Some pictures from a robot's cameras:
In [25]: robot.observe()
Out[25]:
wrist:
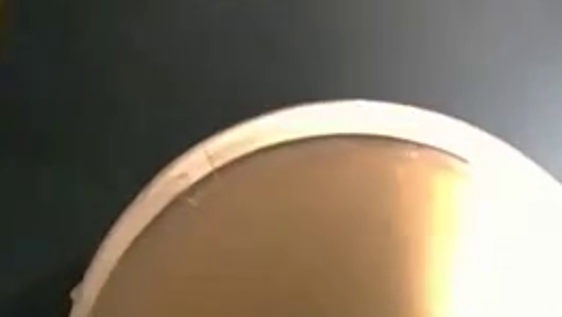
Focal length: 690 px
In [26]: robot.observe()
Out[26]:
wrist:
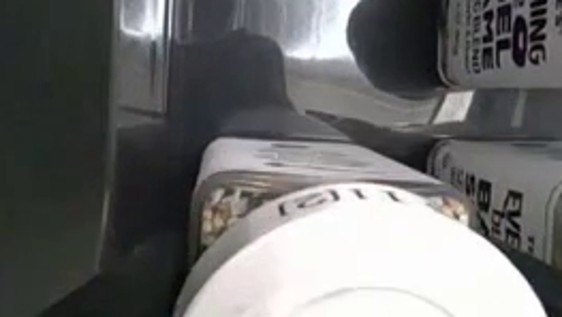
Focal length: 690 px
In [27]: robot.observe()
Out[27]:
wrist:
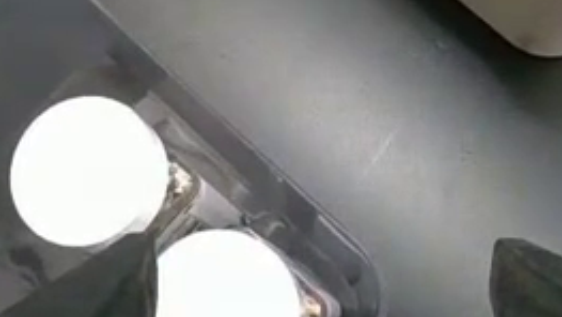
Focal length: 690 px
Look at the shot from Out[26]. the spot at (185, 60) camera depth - 176 millimeters
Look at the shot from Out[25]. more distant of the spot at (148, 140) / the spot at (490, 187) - The spot at (148, 140)
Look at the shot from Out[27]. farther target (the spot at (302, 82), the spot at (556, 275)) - The spot at (302, 82)
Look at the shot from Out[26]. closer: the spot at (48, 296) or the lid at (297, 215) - The lid at (297, 215)
